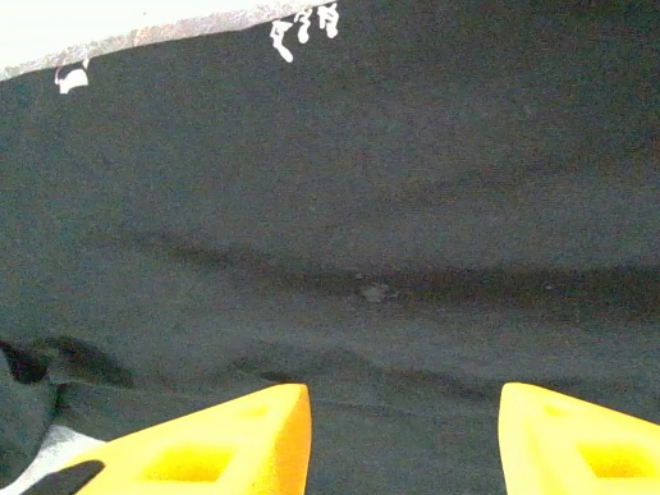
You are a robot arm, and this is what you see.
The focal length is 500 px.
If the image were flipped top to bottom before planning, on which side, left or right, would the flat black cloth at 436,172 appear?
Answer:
Right
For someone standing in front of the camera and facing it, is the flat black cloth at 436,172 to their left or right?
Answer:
Left
